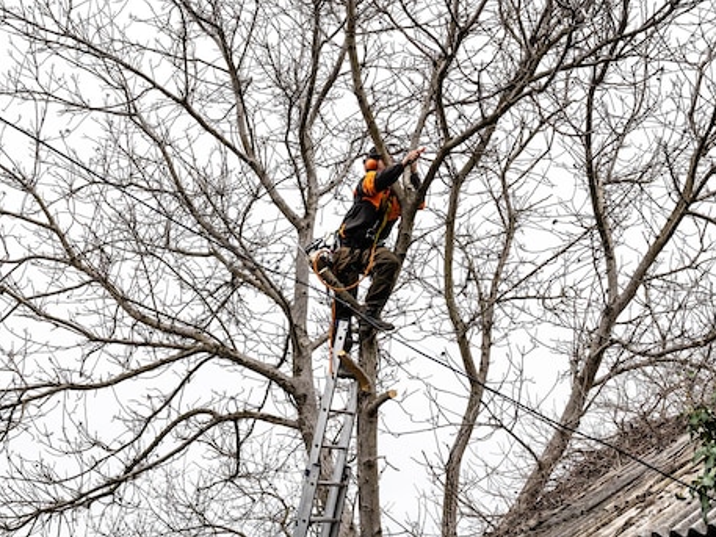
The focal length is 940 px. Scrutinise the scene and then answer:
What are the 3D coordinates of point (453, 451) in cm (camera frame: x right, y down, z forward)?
(118, 226, 1154)

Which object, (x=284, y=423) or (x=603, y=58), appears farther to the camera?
(x=284, y=423)

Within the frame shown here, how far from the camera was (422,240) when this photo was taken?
13.2m

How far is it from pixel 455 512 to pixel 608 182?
472 centimetres

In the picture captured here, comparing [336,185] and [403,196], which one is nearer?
[403,196]

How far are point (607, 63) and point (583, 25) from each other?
0.69 metres

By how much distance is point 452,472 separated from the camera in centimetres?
1141

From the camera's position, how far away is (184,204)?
11.2 meters

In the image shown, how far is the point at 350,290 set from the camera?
28.5 ft

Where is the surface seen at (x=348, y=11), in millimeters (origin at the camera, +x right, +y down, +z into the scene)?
(-91, -2484, 9086)

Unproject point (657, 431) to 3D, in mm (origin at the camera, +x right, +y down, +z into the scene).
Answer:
(3085, 1680, 9611)

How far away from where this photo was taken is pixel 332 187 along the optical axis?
13.6 m

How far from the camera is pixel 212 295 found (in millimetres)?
11915

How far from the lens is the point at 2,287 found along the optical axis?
11.1 m

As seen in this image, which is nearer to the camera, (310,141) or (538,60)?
(538,60)

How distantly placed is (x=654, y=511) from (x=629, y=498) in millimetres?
1089

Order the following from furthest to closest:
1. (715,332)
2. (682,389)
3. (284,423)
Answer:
(284,423) → (715,332) → (682,389)

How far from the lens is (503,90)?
353 inches

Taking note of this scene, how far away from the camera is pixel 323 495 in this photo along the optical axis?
1207cm

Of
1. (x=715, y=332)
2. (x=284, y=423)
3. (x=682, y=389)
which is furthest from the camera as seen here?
(x=284, y=423)

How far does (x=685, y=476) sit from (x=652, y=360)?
4.19 metres

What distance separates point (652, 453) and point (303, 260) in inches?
215

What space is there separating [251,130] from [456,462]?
5024 millimetres
